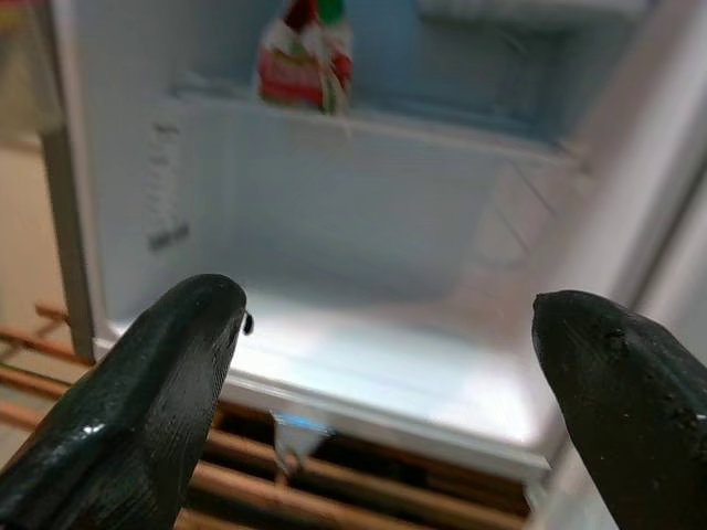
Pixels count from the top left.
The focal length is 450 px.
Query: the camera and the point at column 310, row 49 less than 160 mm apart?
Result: no
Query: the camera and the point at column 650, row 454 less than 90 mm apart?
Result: yes
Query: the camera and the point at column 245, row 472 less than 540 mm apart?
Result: yes
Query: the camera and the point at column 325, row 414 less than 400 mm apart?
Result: yes
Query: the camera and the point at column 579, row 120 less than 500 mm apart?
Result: yes
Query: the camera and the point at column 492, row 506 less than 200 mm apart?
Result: no
